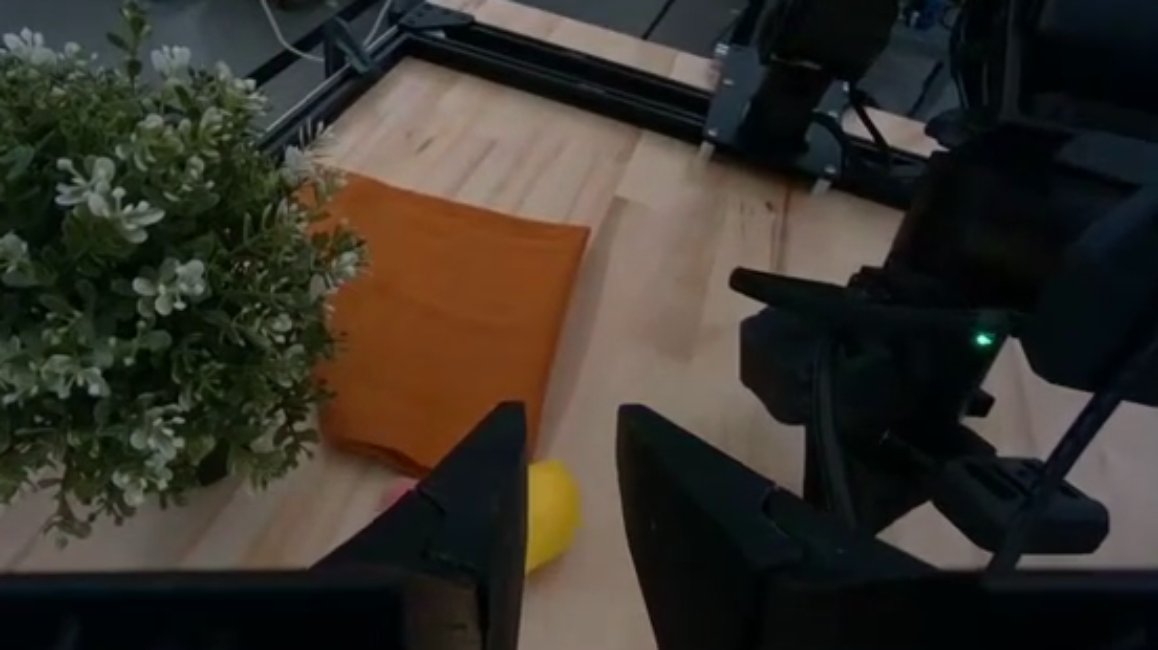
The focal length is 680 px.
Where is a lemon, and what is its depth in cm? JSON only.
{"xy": [550, 512], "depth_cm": 32.8}
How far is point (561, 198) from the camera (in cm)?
56.0
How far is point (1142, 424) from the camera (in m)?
0.472
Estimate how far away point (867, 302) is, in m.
0.273
